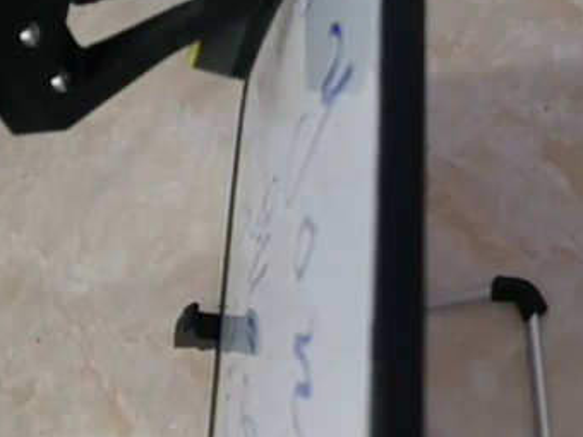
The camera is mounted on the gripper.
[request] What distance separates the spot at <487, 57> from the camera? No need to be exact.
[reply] Approximately 0.41 m.
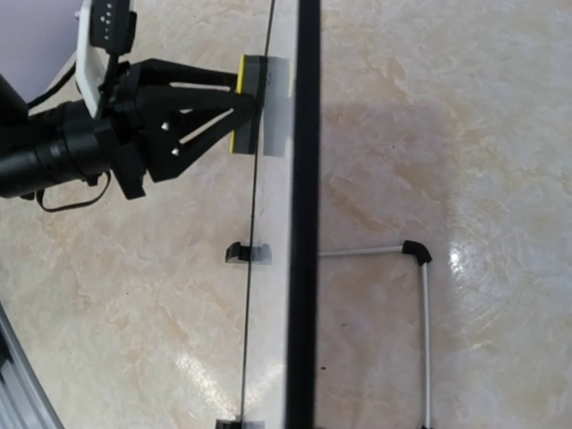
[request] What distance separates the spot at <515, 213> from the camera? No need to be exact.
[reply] Approximately 0.33 m.
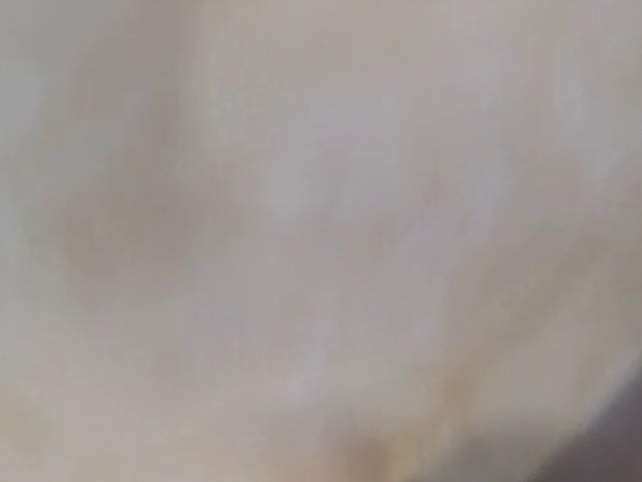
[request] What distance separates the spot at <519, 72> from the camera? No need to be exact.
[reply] Approximately 0.12 m.
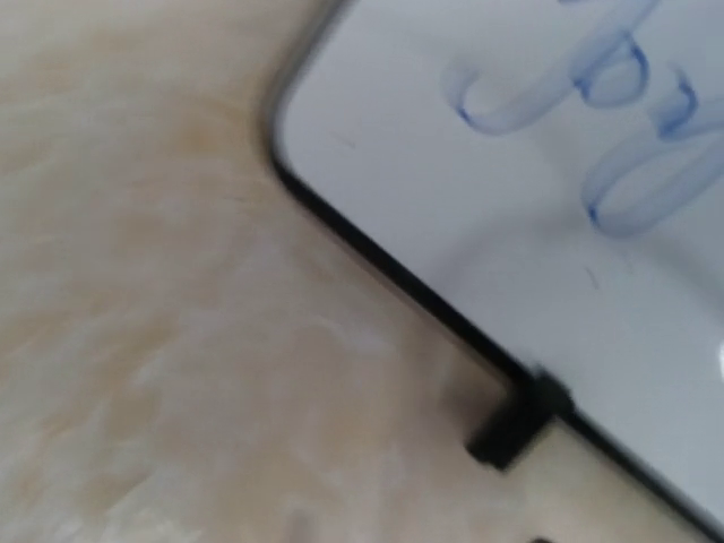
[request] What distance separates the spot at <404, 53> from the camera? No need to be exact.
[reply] Approximately 0.18 m.
